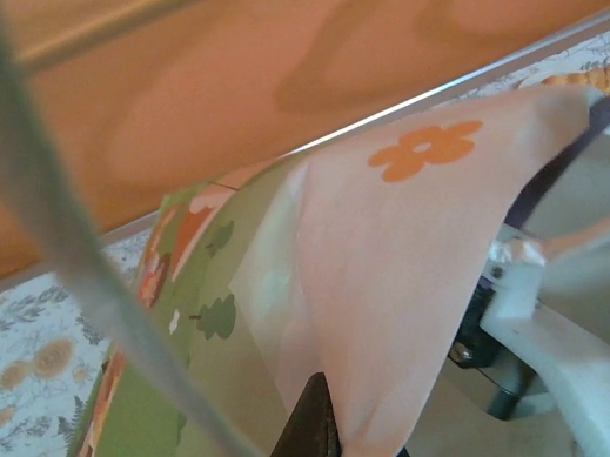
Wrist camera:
<question>Could you check which is nearer to the camera, point 212,176 or point 355,428?
1. point 355,428 2. point 212,176</question>
<answer>1.</answer>
<question>Length of the straight line joining point 344,123 and point 289,34?
1. 124 mm 2. 67 mm</question>
<answer>1.</answer>
<question>What is the distance between the camera and point 289,34?
1. 447 mm 2. 627 mm 3. 319 mm</question>
<answer>1.</answer>
<question>How far from the camera would you say point 355,409 is?
1. 131 mm 2. 233 mm 3. 73 mm 4. 414 mm</question>
<answer>3.</answer>
<question>Between point 40,25 and point 440,96, what's closest to the camera?
1. point 40,25 2. point 440,96</question>
<answer>1.</answer>
<question>Now find how far point 40,25 is from point 212,176.
1. 215 mm 2. 153 mm 3. 301 mm</question>
<answer>1.</answer>
<question>Let me know the depth of point 344,123.
1. 195 mm 2. 532 mm 3. 322 mm</question>
<answer>2.</answer>
